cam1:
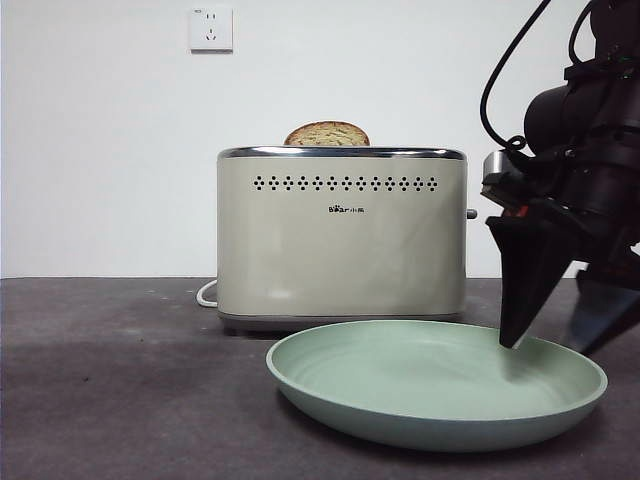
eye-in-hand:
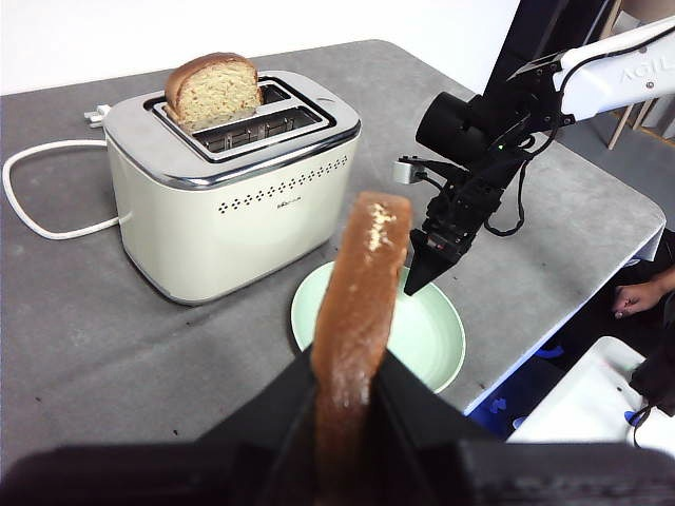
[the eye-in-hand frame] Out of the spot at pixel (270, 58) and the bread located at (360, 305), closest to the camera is the bread located at (360, 305).
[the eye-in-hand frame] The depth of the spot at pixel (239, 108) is 50.5 centimeters.
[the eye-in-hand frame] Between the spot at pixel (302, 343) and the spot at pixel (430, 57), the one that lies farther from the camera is the spot at pixel (430, 57).
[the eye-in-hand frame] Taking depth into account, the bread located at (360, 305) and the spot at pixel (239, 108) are 44.9 centimeters apart.
